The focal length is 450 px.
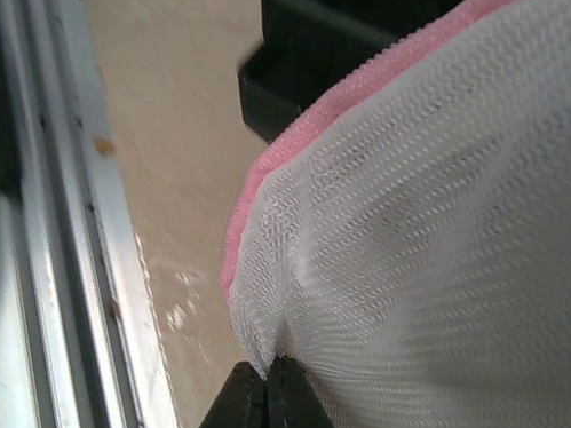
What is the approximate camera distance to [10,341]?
7.68 inches

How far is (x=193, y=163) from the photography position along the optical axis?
21.5 cm

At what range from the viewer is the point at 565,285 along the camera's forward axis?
90 mm

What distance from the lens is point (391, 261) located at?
0.336 ft

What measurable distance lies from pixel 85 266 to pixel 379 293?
15.7cm

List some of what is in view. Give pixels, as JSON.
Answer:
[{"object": "pink zipper band", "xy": [251, 192]}]

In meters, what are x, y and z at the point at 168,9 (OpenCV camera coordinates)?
(-0.064, -0.111, 0.243)

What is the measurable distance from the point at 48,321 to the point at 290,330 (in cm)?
14.3

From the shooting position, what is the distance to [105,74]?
0.23 metres

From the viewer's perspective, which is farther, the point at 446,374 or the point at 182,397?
the point at 182,397

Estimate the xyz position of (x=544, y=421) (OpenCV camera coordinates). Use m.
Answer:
(0.057, 0.046, 0.100)

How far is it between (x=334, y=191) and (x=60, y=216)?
0.17m

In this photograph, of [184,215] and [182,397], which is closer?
[182,397]

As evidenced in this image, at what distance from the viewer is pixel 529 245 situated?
90 mm

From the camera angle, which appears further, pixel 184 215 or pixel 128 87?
pixel 128 87

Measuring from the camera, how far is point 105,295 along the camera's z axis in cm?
20.4

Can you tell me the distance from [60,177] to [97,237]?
41mm

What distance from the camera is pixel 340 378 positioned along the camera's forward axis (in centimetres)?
11.0
